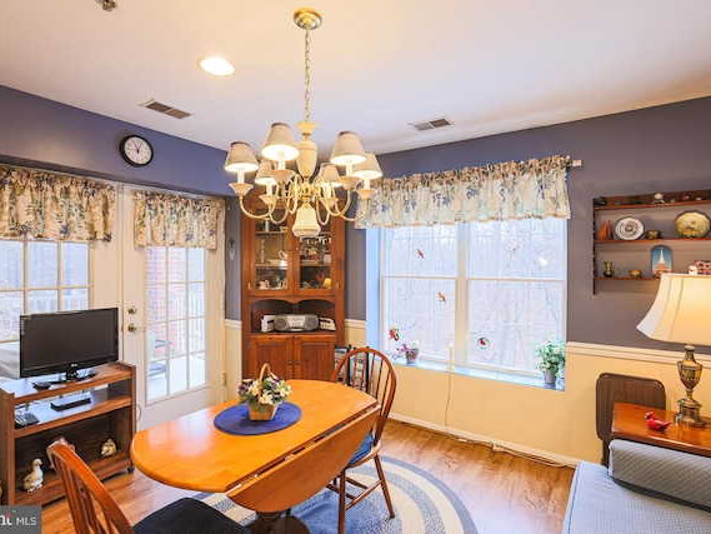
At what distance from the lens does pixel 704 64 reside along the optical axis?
80.3 inches

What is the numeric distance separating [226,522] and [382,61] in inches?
87.0

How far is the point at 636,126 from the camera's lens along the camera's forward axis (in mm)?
2530

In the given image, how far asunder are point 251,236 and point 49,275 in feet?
5.05

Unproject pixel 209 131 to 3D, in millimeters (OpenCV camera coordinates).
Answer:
(-1148, -1061, 3084)

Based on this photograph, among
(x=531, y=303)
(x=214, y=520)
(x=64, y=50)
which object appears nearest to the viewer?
(x=214, y=520)

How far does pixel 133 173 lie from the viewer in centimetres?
289

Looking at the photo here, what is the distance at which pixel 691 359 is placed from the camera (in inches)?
82.6

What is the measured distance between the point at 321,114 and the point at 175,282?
2.01m

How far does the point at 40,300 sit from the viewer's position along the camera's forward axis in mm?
2694

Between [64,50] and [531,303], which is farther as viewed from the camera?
[531,303]

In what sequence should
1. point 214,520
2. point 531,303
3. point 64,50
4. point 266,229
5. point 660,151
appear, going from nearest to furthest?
point 214,520 < point 64,50 < point 660,151 < point 531,303 < point 266,229

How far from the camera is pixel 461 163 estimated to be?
3181 millimetres

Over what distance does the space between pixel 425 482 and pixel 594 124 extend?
2.64m

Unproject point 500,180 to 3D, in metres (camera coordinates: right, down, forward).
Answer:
(1.09, -0.65, 2.95)

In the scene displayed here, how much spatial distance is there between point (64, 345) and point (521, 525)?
2914 millimetres

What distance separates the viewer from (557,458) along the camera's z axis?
9.16 feet

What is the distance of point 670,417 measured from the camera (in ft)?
7.37

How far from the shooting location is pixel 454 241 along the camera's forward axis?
346 centimetres

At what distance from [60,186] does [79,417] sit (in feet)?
5.07

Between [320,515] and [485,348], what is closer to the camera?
[320,515]

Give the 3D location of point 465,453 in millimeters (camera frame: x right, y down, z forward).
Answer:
(828, 1401, 2956)

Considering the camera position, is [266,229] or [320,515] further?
[266,229]
